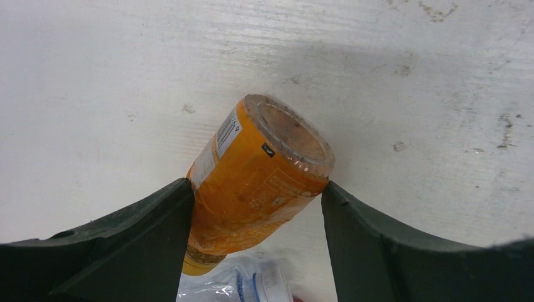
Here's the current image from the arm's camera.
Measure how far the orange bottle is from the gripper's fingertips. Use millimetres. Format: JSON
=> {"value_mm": 36}
